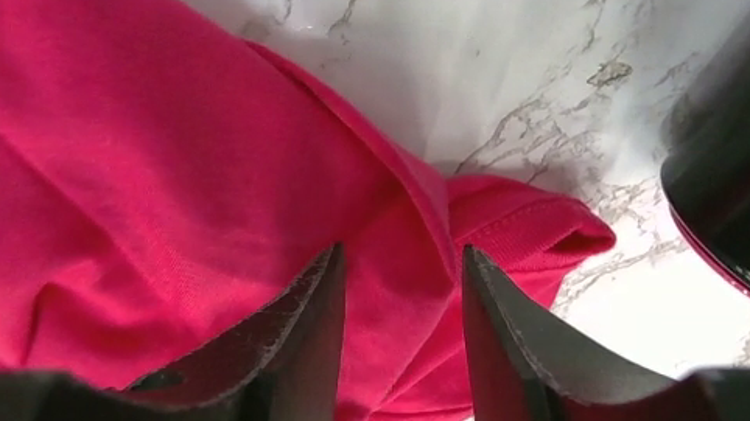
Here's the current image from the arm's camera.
Please check if the fingers are aligned to the red cloth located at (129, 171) within 3.4 centimetres.
[1] No [2] Yes
[1] No
Along the line the hand is pointing, how far ahead of the fingertips does the red cloth lie? Round it.
1 centimetre.
